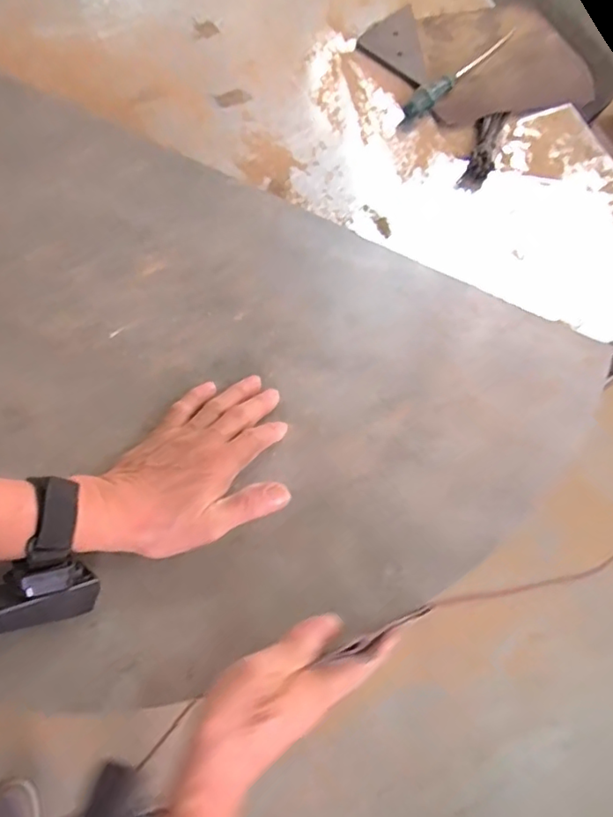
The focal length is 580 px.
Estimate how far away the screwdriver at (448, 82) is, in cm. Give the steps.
Edge pixels: (406, 123), (511, 30)
Actual span across the view: about 19.8 cm
Span in the image = sqrt((511 - 406)^2 + (123 - 30)^2) = 140 px
Distance = focal length * actual span / span in the image = 580 * 19.8 / 140 = 82.0 cm
